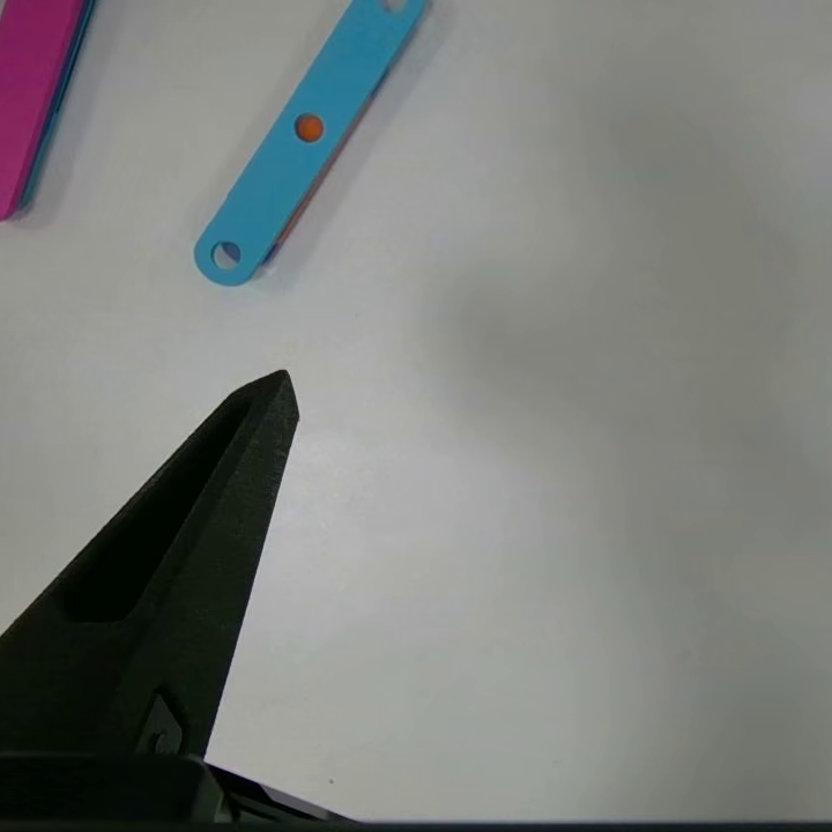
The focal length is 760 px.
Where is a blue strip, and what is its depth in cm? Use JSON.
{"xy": [340, 84], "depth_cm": 24.6}
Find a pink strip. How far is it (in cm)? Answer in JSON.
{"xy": [16, 61], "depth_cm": 23.6}
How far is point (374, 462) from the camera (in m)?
0.273
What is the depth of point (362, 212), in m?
0.263
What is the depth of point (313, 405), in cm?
26.9
